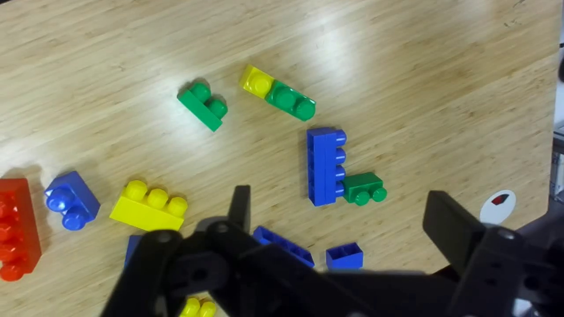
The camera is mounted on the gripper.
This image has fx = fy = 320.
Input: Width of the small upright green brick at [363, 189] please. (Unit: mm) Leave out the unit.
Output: 65
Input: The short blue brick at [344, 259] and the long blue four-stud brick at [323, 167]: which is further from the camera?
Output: short blue brick
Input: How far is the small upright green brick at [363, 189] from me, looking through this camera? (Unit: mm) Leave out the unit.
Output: 529
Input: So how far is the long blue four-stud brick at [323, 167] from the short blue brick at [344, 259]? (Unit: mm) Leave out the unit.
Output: 214
